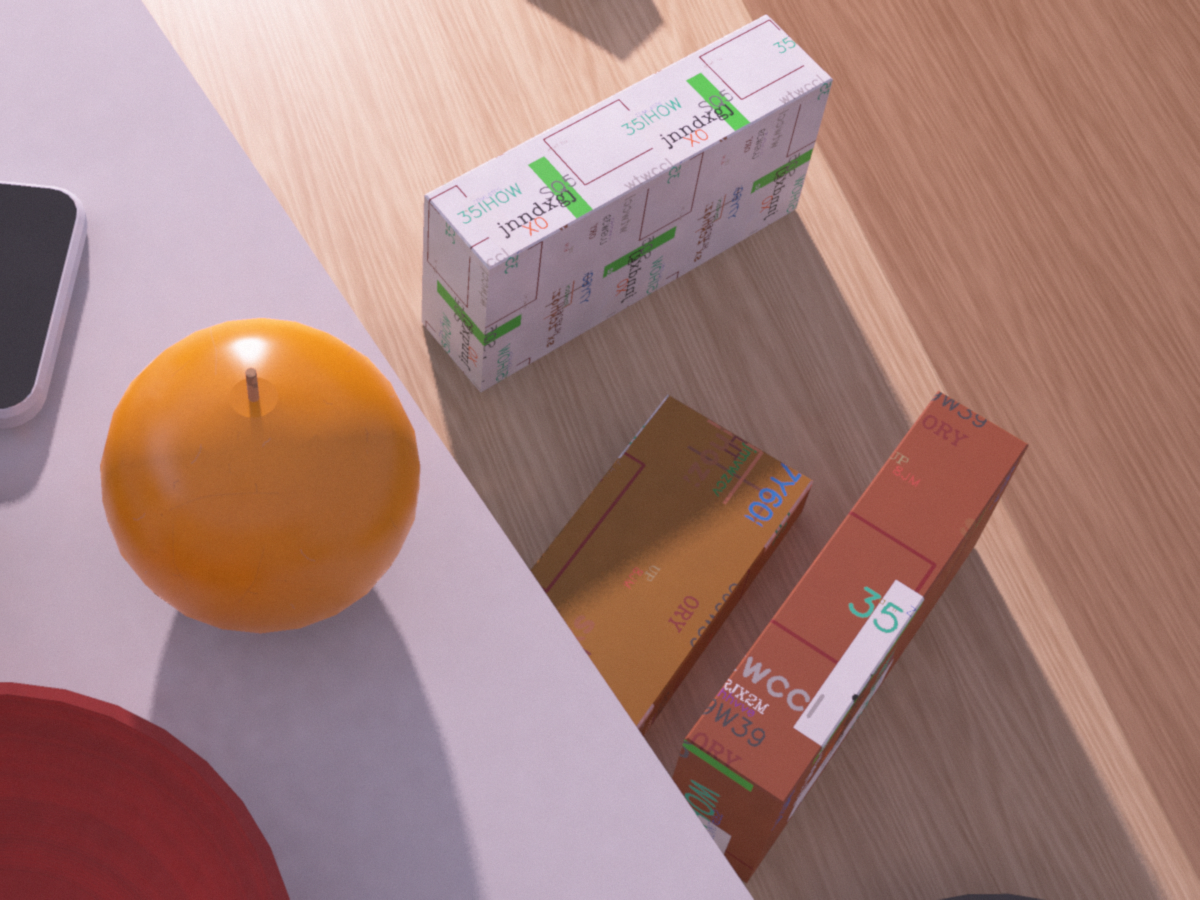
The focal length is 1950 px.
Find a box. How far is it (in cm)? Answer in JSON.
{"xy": [618, 200], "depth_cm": 75.2}
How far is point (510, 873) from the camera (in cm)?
46.0
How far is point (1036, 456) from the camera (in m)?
1.683
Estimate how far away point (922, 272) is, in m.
1.776
